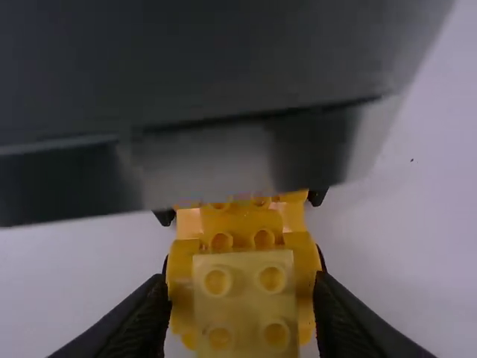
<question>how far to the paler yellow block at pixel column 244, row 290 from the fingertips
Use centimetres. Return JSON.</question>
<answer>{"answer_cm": 0.6}</answer>
